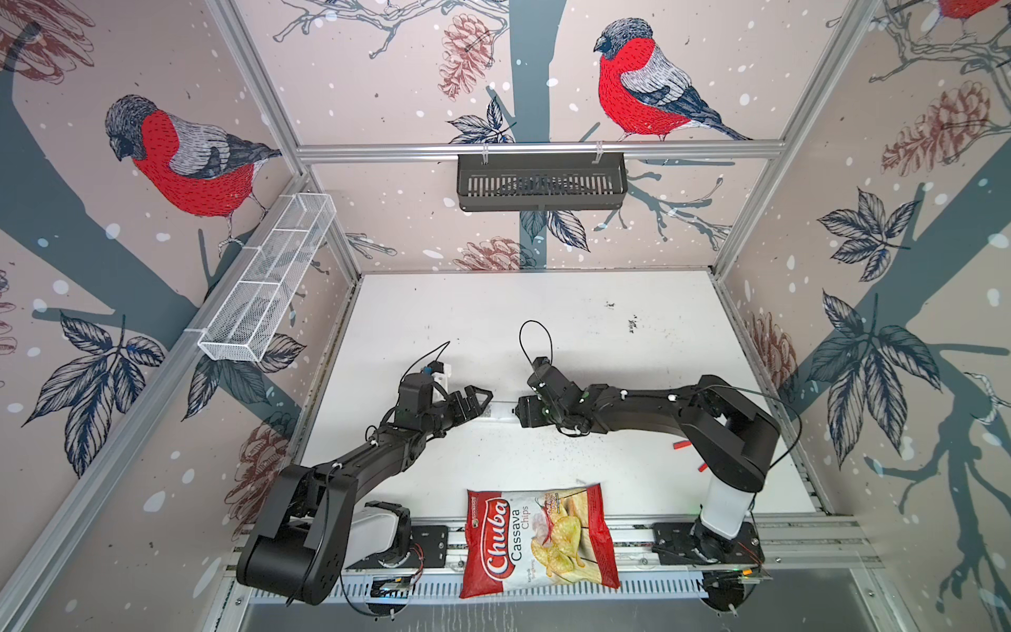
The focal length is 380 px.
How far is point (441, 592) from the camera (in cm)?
70.8
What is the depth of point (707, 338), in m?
1.07
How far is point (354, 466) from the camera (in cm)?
50.8
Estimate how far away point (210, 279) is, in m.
0.73
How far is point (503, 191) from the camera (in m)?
1.09
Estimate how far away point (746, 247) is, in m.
1.15
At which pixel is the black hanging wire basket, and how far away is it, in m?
(486, 185), 0.970 m
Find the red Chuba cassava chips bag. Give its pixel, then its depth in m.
(521, 539), 0.713 m
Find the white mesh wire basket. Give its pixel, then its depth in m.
(241, 328), 0.720 m
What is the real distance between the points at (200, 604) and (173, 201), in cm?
72.3
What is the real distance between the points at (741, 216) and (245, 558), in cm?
129.9
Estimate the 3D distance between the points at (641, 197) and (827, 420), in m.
0.70
